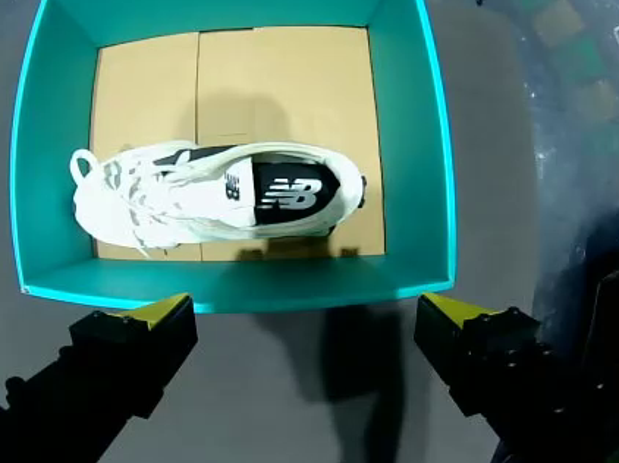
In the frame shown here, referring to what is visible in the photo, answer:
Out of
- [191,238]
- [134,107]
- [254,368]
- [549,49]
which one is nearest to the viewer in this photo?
[191,238]

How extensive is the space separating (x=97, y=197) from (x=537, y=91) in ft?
6.251

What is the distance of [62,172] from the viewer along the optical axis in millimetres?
249

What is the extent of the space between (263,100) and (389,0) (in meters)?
0.181

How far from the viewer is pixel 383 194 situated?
35.2cm

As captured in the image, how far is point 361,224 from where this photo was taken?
13.87 inches

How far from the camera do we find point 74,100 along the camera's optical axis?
0.254 metres

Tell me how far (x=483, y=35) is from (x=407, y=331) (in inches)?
18.01

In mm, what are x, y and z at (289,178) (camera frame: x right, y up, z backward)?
(-19, 50, -289)

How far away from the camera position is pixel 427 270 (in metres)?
0.260

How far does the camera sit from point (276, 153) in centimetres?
24.6

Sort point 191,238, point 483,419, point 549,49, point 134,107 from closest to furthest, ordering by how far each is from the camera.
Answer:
point 191,238 < point 134,107 < point 483,419 < point 549,49

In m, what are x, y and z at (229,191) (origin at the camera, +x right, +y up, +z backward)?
(-0.062, 0.030, -0.233)

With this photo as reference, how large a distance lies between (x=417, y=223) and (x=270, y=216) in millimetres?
136

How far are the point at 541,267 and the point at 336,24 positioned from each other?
1.637 meters

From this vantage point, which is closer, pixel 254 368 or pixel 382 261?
pixel 382 261

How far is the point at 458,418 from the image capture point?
0.410 metres

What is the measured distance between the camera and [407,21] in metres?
0.228

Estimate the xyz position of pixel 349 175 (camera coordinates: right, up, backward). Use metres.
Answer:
(0.029, 0.040, -0.218)

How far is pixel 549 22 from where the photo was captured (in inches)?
48.43

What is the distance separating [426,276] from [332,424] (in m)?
0.277

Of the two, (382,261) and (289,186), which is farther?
(382,261)

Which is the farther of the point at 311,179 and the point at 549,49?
the point at 549,49
